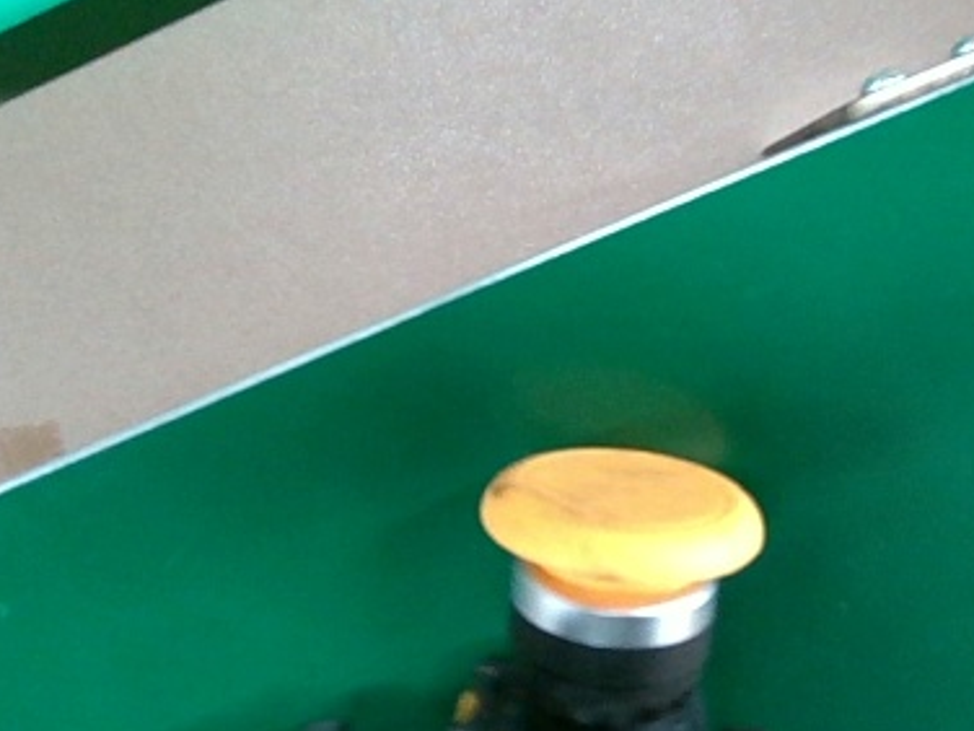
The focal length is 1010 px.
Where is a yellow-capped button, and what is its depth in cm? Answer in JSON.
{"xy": [625, 527], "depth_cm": 12.7}
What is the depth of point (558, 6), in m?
0.210
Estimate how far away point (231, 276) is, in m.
0.222
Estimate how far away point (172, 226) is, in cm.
22.0
